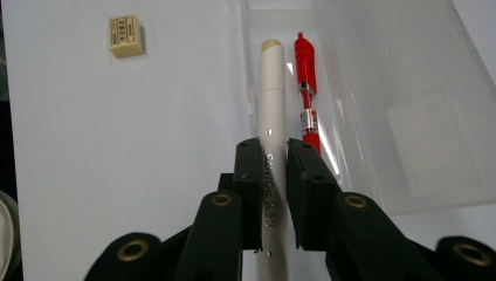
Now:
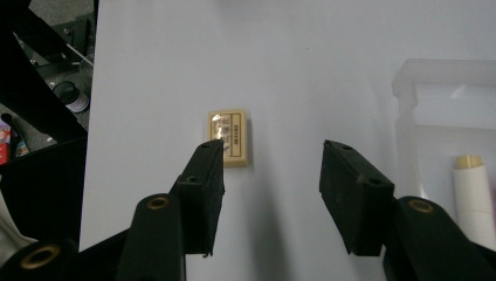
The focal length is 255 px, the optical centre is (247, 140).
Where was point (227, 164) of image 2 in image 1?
[125, 51]
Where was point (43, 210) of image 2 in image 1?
out of view
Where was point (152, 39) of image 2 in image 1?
out of view
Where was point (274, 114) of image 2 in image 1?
[160, 21]
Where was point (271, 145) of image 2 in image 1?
[159, 40]
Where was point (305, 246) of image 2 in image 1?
[185, 93]
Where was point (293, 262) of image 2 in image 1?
[176, 103]
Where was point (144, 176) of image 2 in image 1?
[62, 70]
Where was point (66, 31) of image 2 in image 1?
out of view
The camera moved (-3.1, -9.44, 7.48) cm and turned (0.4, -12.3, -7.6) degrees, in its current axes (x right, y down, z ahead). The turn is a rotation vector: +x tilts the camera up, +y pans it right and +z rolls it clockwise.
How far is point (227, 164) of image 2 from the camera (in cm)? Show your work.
Same point in image 1: (125, 51)
Lens distortion: small
Without the rotation = (125, 51) rotated by (-0.4, 12.3, 7.6) degrees = (198, 48)
Disparity in y = 48 - 164 = -116 px
Pixels from centre = 48 - 140 = -92 px
Depth = (focal length · move down - pixels from centre · move ahead) / disparity = (255 · (-9.44) - (-92) · 7.48) / (-116) = (-2407.2 - (-688.16)) / (-116) = -1719.04 / (-116) = 14.8 cm
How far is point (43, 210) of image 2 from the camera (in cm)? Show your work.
Same point in image 1: out of view, so can't triangulate
Estimated depth ≈ 25.2 cm
